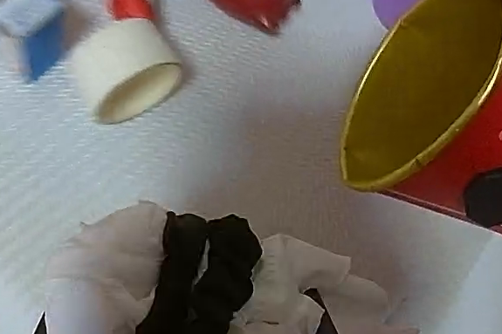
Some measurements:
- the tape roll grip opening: 39 mm
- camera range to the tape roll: 202 mm
